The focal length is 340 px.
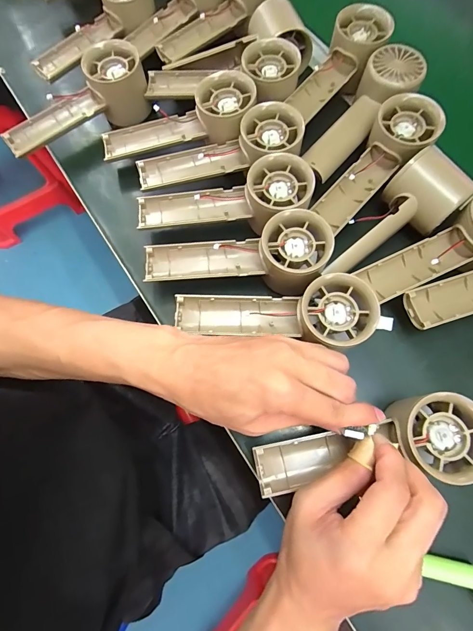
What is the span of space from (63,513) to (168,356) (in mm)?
183

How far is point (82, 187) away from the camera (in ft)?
1.188

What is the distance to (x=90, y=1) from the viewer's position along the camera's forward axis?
18.34 inches

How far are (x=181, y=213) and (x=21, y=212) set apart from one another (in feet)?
3.443

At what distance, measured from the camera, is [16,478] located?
264 mm

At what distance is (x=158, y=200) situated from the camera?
0.316 meters

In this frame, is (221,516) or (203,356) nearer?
(203,356)

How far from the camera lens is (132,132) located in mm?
343

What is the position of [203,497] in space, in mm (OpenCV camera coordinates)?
(-41, 232, 429)

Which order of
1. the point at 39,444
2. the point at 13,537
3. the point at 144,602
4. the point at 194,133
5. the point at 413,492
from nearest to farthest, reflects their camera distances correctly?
the point at 413,492, the point at 13,537, the point at 39,444, the point at 194,133, the point at 144,602

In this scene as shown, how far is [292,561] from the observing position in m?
0.207

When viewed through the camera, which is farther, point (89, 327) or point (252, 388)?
point (89, 327)

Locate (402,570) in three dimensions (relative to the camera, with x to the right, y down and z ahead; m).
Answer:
(0.086, 0.132, 0.174)

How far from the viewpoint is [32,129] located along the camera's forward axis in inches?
13.60

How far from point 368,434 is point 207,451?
11.91 inches

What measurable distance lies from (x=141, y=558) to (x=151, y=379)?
0.799 ft

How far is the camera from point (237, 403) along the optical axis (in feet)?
0.667

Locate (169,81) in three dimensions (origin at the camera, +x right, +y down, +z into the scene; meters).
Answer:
(-0.072, -0.252, 0.363)

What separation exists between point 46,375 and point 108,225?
156mm

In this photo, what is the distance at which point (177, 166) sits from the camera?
0.331 m

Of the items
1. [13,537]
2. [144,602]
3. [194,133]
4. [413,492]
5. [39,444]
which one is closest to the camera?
[413,492]

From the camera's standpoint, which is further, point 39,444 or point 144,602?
point 144,602

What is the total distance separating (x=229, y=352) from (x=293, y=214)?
5.20 inches
